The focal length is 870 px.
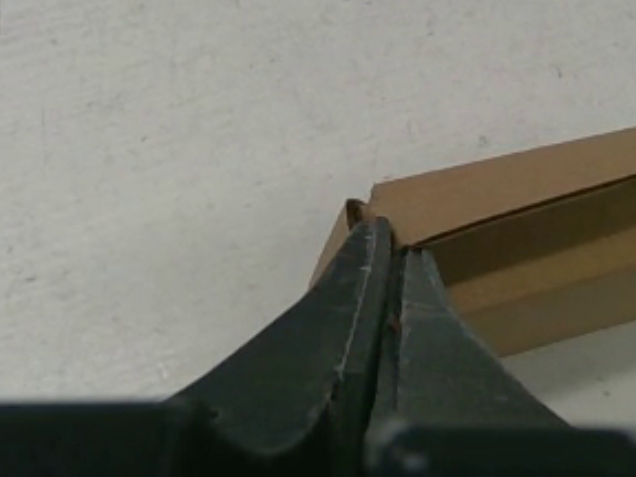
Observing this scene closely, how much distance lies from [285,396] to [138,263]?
159 millimetres

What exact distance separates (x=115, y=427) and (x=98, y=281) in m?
0.202

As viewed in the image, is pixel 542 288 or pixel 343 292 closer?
pixel 343 292

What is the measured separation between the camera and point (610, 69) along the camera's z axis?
27.1cm

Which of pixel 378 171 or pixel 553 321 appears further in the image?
pixel 378 171

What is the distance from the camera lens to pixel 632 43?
27.7 centimetres

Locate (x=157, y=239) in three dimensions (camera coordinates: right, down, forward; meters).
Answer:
(-0.042, 0.000, 0.237)

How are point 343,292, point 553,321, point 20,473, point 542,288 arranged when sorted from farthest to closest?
point 553,321, point 542,288, point 343,292, point 20,473

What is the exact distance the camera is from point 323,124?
10.01 inches

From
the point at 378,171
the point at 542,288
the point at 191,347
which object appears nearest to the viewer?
the point at 542,288

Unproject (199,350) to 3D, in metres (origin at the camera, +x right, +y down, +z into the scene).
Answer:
(-0.029, 0.028, 0.228)

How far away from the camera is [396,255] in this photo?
0.136m

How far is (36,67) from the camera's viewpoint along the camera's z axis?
0.252 m

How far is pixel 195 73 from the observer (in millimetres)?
256

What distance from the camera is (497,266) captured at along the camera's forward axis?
6.13 inches

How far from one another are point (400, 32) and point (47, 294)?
12.8 centimetres

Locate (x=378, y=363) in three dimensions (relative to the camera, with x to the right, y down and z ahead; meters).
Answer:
(0.007, 0.013, 0.093)

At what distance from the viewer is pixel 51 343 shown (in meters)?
0.225

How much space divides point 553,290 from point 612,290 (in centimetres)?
2.6

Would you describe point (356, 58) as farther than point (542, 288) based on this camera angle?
Yes

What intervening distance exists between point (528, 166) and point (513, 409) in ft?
0.277

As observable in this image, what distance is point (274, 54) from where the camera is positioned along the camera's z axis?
0.261m

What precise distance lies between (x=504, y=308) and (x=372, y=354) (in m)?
0.073
